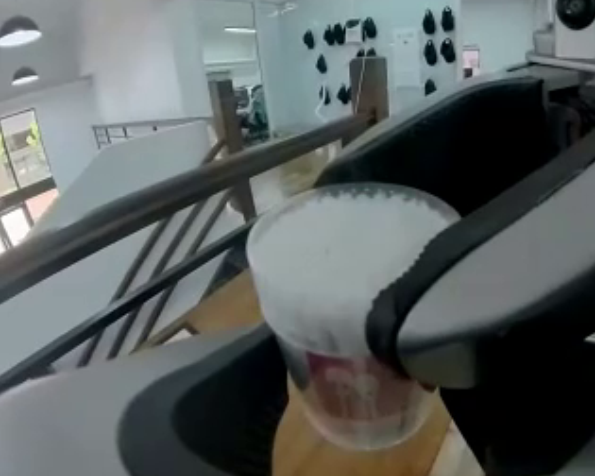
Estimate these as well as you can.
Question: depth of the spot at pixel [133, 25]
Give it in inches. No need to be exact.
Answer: 113 in

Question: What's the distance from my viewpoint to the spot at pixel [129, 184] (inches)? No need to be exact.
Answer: 75 in

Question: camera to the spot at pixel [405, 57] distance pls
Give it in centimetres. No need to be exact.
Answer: 256 cm

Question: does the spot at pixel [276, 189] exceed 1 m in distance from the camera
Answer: yes

